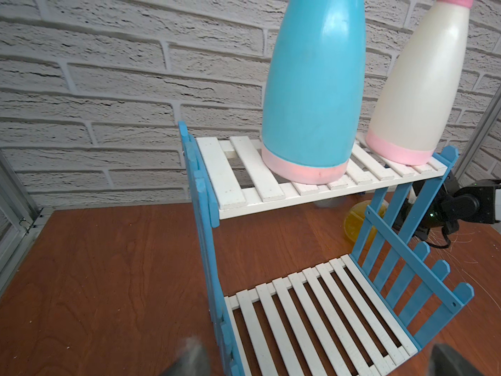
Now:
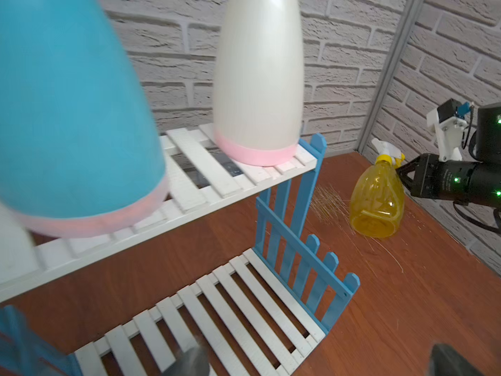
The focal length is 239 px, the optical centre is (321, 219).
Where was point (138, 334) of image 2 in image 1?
[259, 300]
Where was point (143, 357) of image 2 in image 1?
[261, 321]
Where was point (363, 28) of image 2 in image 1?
[472, 73]
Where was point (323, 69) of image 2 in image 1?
hidden
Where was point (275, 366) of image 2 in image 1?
[369, 364]
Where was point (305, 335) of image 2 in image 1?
[397, 344]
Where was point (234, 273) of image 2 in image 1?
[333, 272]
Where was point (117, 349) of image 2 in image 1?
[243, 307]
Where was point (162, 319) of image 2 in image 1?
[276, 294]
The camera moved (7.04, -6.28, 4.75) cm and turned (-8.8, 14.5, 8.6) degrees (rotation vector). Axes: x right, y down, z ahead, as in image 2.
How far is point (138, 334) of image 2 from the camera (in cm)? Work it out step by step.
Same point in image 1: (259, 300)
Lens distortion: small, but non-square pixels can throw off triangulation
Depth by eye ≈ 34.9 cm
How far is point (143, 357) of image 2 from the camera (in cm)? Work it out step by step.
Same point in image 1: (261, 321)
Lens distortion: small, but non-square pixels can throw off triangulation
Depth by eye ≈ 33.2 cm
